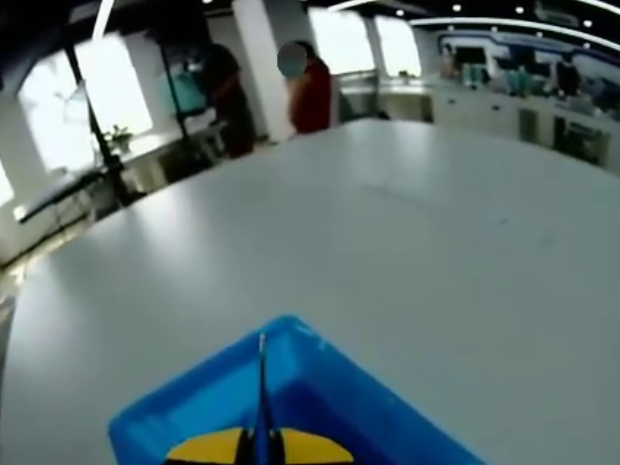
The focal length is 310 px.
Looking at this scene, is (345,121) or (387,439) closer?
(387,439)

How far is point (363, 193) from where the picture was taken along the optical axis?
1.533ft

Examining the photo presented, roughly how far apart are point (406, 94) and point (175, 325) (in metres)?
2.954

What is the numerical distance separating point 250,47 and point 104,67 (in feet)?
6.098

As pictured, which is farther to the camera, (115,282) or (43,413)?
(115,282)

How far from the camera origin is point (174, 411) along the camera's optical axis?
0.134 metres

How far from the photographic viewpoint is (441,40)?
17.484 ft

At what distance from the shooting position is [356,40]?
14.743 ft

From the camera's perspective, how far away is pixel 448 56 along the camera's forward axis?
12.494 feet

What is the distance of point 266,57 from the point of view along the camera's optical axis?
3.320 m

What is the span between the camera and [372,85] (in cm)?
159.3

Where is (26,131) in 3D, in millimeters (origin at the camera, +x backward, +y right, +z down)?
(-2436, -3282, -1422)

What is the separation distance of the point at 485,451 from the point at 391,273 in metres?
0.183

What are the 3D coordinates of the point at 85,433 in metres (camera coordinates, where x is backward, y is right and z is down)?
(-0.149, -0.165, 0.148)

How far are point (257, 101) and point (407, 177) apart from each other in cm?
389.3

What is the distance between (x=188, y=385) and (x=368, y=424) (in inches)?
3.82

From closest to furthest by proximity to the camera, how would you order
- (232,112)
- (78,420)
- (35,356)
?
1. (78,420)
2. (35,356)
3. (232,112)

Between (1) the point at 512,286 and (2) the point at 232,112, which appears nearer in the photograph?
(1) the point at 512,286

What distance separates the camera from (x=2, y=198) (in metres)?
2.387

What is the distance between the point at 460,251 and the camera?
301 millimetres

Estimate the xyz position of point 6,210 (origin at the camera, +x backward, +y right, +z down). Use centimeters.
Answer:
(-246.2, -368.3, -46.6)

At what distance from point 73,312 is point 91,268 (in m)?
0.119

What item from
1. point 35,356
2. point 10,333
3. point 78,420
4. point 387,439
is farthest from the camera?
point 10,333
